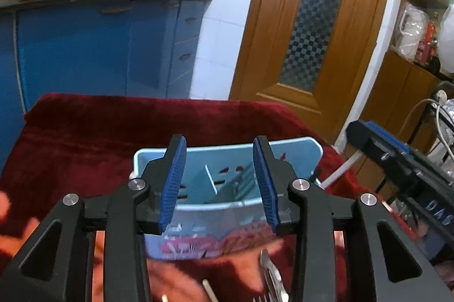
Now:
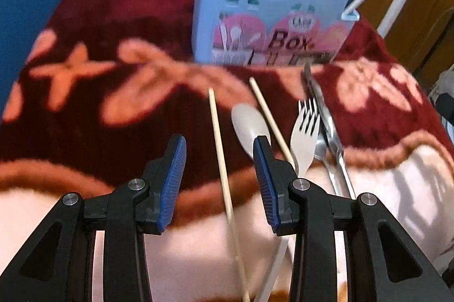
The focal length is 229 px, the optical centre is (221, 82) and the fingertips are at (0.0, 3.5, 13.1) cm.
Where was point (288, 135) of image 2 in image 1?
out of view
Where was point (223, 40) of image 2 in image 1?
[173, 249]
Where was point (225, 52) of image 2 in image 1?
[176, 255]
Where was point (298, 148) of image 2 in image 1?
out of view
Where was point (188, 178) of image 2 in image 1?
out of view
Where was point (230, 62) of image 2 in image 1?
[182, 258]
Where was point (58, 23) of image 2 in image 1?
[9, 188]
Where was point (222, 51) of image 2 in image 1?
[173, 255]
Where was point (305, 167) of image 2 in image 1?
out of view
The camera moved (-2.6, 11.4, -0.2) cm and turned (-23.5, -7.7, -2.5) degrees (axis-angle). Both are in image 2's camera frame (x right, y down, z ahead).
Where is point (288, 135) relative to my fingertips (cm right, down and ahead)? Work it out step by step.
Match in image 1: out of view, so can't triangulate
Depth by eye ≈ 18.7 cm
Right of the camera ≈ 5.7 cm
Down from the camera ≈ 4.6 cm
From the fingertips = (right, down, depth) − fingertips = (5.7, 4.6, 18.7) − (0.0, 3.5, 13.1) = (5.7, 1.1, 5.6) cm
Would the fingertips close on that exact spot? no
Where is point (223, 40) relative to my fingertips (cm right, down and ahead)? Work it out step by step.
Match in image 1: (173, 249)
Lens distortion: too large to triangulate
Depth by eye ≈ 21.7 cm
Right of the camera = (x − centre x) × depth / focal length = (223 − 221) × 21.7 / 229 = 0.2 cm
Down from the camera = (y − centre y) × depth / focal length = (40 − 82) × 21.7 / 229 = -4.0 cm
From the fingertips = (right, down, depth) − fingertips = (0.2, -4.0, 21.7) − (0.0, 3.5, 13.1) = (0.2, -7.5, 8.6) cm
Would the fingertips close on that exact spot? no
